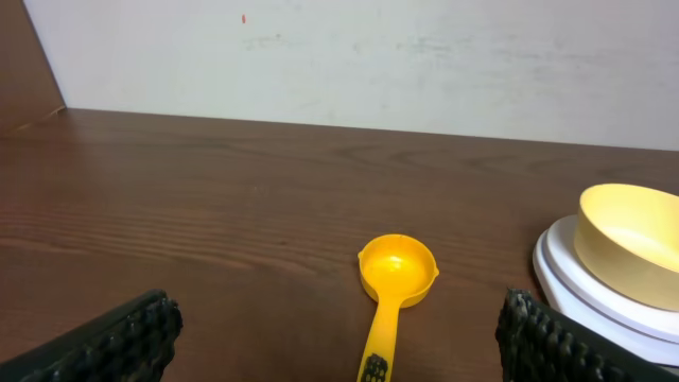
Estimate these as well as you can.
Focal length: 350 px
[request] Which vertical rule-of-thirds line is the pale yellow bowl at pixel (628, 213) farther from: right or left?
[reply] Left.
[request] With the camera turning leftward, would whatever is at the centre of the current view leave the shot earlier or later than the white scale at pixel (640, 327)?
[reply] Later.
[request] If air were blown at the pale yellow bowl at pixel (628, 213) from the photo's middle outward, which way would the pale yellow bowl at pixel (628, 213) be pushed, left or right?
[reply] Right.
